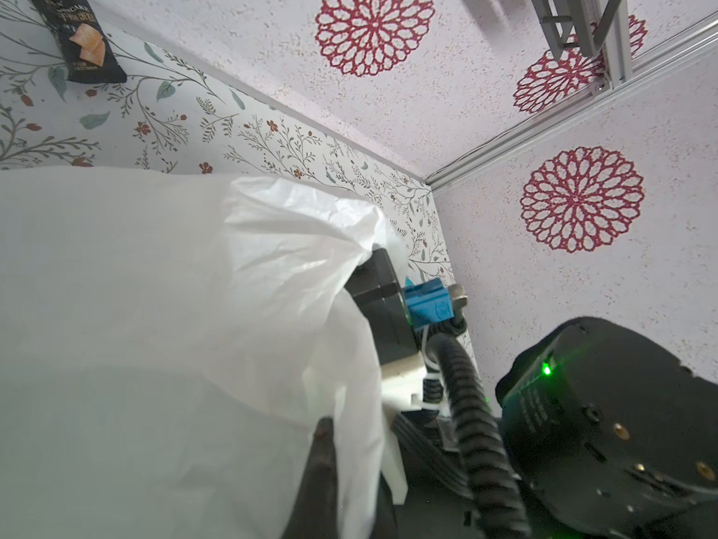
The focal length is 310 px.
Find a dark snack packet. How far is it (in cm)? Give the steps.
Position in the image: (61, 3)
Edges: (56, 37), (95, 17)
Size in pixels = sqrt((95 - 56)**2 + (37 - 17)**2) = 44 px
Physical size ~ 3.9 cm
Distance = focal length * physical size / size in pixels = 310 * 3.9 / 44 = 27.5 cm
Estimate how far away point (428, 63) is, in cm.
54.1
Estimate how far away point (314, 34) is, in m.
0.456
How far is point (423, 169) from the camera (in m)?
0.856
